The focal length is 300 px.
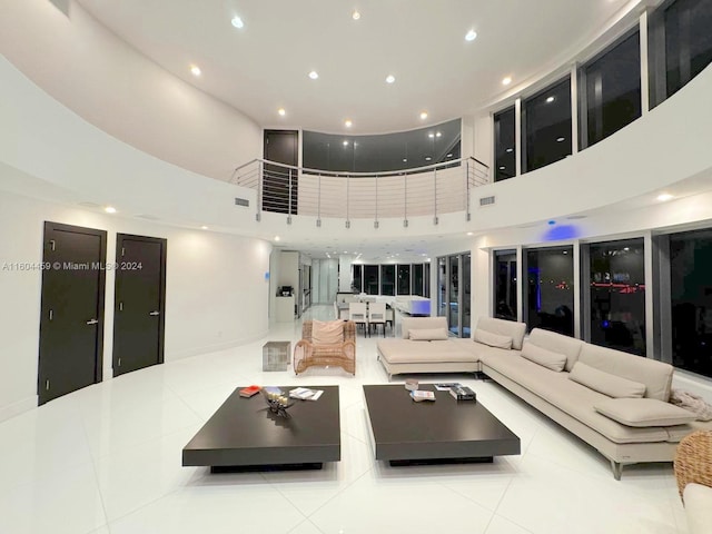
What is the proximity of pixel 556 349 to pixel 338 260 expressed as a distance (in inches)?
540

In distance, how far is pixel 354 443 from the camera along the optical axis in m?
3.10

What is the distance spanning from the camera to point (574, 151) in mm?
5250

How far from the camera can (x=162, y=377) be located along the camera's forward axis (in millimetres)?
5078

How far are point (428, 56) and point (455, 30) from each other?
2.22ft

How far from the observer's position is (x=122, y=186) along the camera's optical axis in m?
4.22

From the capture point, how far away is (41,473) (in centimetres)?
258

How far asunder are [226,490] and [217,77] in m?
7.23

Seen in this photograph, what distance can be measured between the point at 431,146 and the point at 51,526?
998cm

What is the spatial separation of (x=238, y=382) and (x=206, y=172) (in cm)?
497

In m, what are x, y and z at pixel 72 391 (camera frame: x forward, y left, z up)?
(4.41, 4.16, -1.82)

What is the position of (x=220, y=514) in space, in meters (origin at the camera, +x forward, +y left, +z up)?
(2.16, 0.97, -1.78)

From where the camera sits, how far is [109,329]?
505 cm

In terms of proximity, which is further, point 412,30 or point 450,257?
point 450,257

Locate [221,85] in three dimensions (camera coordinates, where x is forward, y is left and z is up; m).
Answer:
(6.61, 2.95, 4.01)

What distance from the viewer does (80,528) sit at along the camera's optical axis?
2018mm

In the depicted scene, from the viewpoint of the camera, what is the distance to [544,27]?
482 cm

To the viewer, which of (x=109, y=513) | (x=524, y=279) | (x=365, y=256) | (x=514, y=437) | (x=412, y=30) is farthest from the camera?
(x=365, y=256)

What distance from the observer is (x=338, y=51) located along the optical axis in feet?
17.9

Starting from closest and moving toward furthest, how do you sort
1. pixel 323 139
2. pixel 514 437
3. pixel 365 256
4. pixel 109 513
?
1. pixel 109 513
2. pixel 514 437
3. pixel 323 139
4. pixel 365 256

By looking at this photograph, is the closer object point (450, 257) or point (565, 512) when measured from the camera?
point (565, 512)

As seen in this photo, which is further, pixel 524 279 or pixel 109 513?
pixel 524 279

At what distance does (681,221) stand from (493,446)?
3.48m
